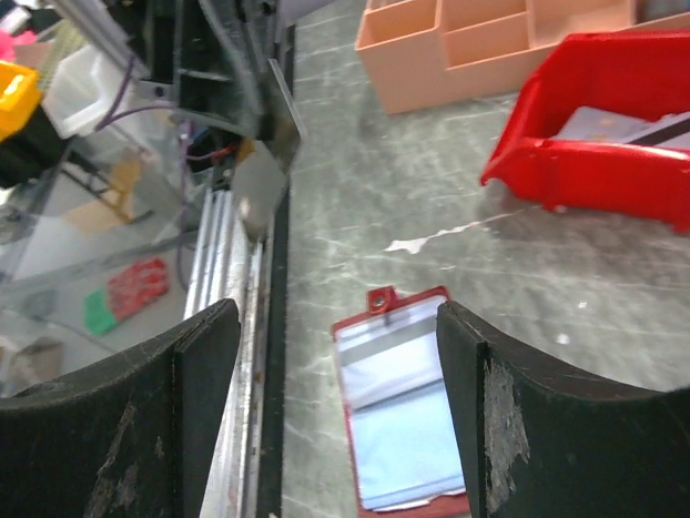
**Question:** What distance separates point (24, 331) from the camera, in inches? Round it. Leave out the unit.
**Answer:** 23

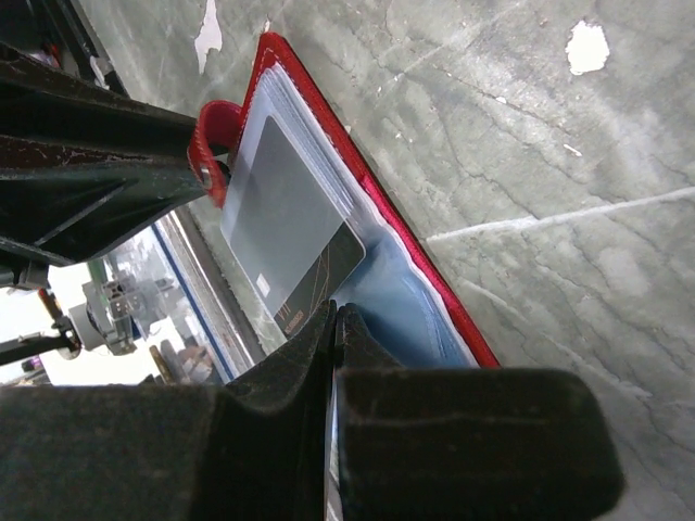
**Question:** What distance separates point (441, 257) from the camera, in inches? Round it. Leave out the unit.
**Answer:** 4

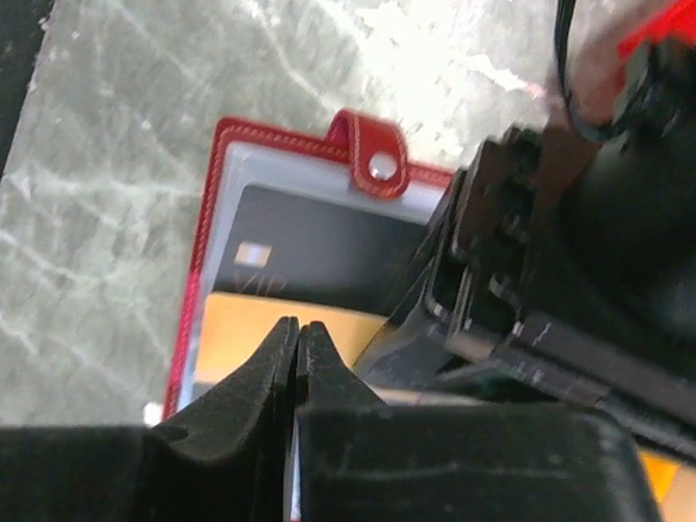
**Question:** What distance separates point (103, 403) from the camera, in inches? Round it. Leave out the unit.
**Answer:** 8

